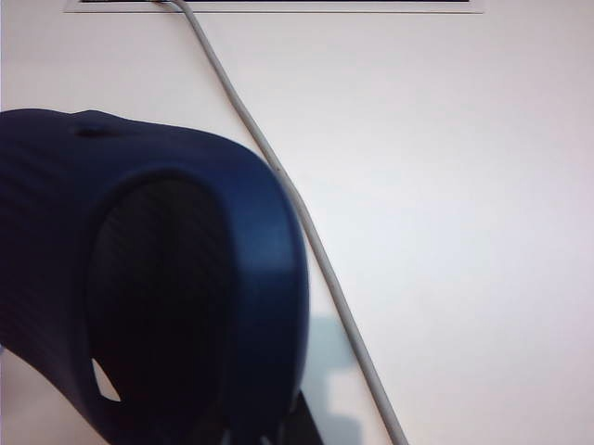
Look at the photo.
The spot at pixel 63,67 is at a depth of 15.0 inches.
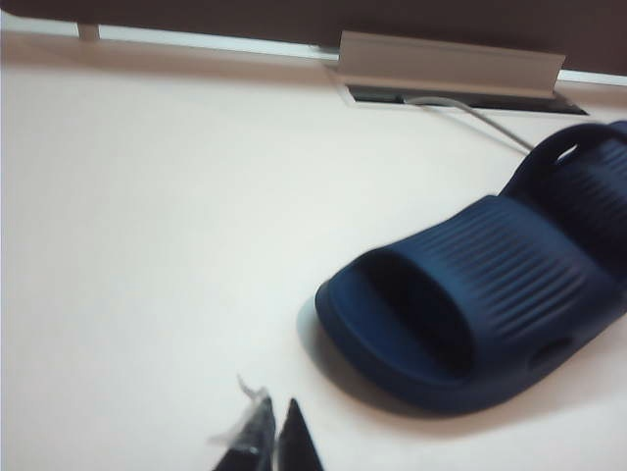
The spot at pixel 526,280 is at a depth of 9.7 inches.
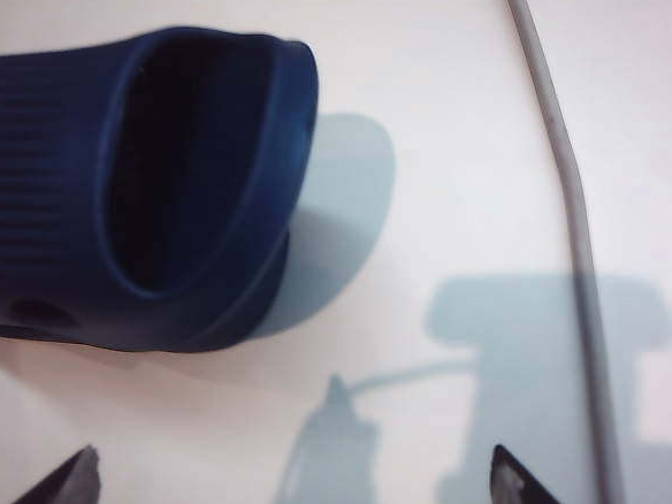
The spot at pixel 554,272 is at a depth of 8.1 inches.
